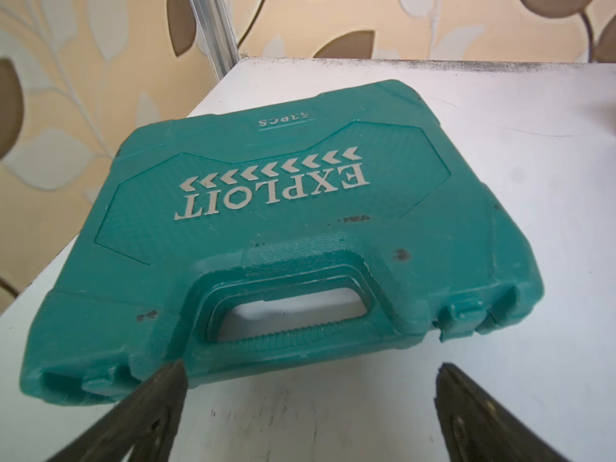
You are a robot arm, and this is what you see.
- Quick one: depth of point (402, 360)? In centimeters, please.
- 14.7 centimeters
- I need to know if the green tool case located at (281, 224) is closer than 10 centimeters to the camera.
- no
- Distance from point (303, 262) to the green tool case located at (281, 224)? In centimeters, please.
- 2.5 centimeters
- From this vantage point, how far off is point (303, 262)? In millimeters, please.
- 136 millimeters
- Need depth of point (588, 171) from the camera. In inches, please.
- 8.2 inches
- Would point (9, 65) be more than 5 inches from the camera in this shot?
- yes
